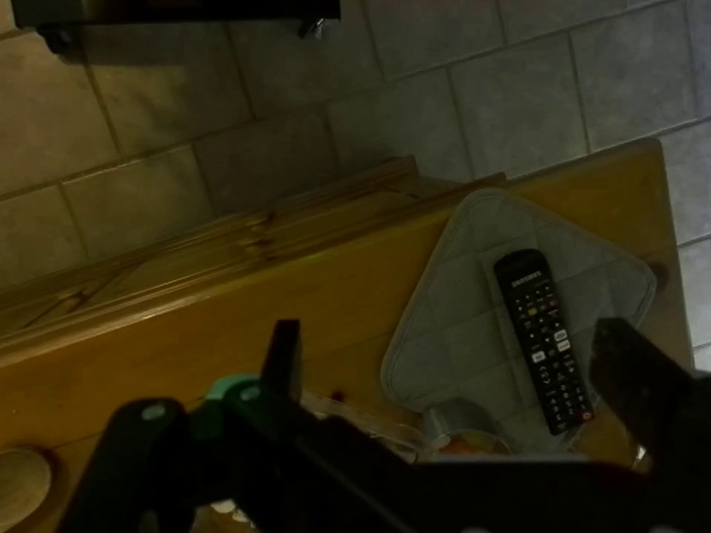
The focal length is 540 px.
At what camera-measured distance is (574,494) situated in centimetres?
8.8

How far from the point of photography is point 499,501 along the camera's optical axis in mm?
82

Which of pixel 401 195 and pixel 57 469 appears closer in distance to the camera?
pixel 57 469

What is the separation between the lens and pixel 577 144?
54.67 inches

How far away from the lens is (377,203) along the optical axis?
913mm

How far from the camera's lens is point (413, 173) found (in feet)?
3.974

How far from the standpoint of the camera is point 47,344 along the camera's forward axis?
434 mm

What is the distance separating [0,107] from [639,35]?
4.876 feet

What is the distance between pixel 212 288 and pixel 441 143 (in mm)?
994

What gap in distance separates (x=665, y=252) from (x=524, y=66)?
959mm

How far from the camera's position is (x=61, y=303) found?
0.904 m

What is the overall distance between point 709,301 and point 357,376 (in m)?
1.460

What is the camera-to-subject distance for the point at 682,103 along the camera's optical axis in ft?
4.607

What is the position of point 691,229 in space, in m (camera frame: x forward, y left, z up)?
(1.485, -0.906, 0.101)

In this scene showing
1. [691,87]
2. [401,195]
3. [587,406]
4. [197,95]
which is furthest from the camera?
[691,87]

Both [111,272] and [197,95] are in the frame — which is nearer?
[111,272]

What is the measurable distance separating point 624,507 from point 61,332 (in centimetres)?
46.9

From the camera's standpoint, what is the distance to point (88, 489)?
0.282 feet

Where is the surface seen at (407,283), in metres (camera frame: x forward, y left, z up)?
(0.463, -0.044, -0.015)

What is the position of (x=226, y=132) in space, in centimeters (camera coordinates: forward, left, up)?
(124.0, 29.6, 30.8)

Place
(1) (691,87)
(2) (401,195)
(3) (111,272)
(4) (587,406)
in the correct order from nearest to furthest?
(4) (587,406) → (2) (401,195) → (3) (111,272) → (1) (691,87)

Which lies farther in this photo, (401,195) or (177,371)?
(401,195)

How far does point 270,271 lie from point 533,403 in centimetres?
26.7
